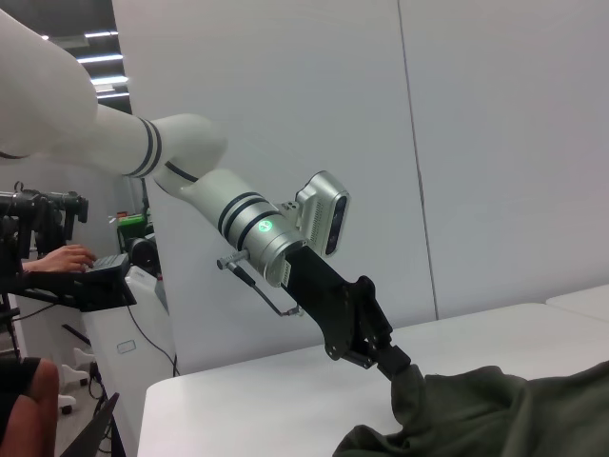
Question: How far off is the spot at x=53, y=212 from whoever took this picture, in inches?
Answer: 77.3 in

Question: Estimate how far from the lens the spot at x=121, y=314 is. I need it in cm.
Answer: 166.5 cm

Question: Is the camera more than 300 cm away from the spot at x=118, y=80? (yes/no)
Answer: yes

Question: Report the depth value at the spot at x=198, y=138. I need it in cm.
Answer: 63.8 cm

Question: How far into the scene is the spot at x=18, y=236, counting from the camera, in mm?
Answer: 1558 mm

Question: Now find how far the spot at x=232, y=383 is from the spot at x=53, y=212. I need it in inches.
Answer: 57.4 in

